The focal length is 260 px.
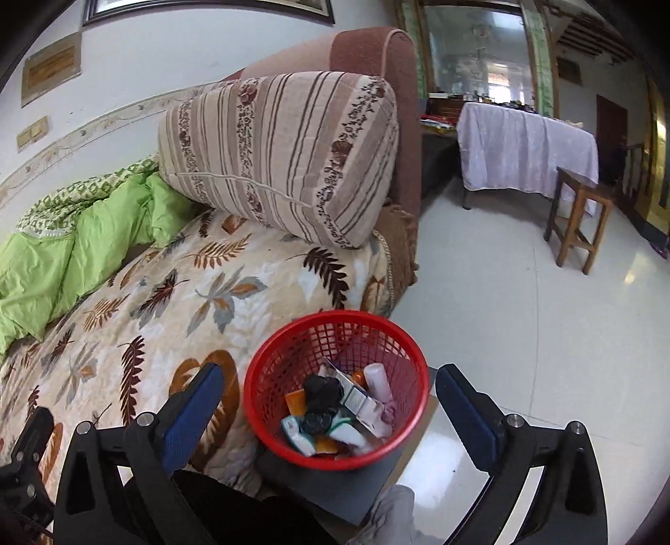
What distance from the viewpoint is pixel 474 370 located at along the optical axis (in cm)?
68.5

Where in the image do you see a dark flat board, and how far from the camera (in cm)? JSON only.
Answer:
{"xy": [335, 486], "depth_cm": 30.6}

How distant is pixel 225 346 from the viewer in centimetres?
33.4

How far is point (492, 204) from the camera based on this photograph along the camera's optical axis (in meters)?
1.604

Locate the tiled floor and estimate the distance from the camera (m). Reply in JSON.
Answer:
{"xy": [523, 336], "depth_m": 0.733}

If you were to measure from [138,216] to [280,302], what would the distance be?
66.3 centimetres

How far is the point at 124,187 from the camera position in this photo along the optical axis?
2.033 feet

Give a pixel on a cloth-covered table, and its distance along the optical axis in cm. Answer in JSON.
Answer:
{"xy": [523, 146], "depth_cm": 105.9}

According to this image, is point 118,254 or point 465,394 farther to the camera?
point 118,254

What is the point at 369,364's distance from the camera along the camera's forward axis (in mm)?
377

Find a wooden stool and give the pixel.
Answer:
(577, 218)

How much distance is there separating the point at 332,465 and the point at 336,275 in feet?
1.023

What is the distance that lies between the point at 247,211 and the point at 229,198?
0.069 meters

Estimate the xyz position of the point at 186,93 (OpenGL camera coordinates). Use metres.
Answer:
(-0.710, 0.964, -0.837)

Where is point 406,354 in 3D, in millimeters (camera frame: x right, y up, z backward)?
(93, -80, -297)

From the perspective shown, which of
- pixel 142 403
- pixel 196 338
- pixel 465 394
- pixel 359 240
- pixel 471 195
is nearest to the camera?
pixel 465 394

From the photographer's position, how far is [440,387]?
0.103 m

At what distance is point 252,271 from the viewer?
46.8cm

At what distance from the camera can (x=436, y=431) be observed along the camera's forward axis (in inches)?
23.11

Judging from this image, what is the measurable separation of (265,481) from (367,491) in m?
0.182

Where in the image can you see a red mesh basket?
(368,339)

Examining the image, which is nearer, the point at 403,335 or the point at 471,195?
the point at 403,335
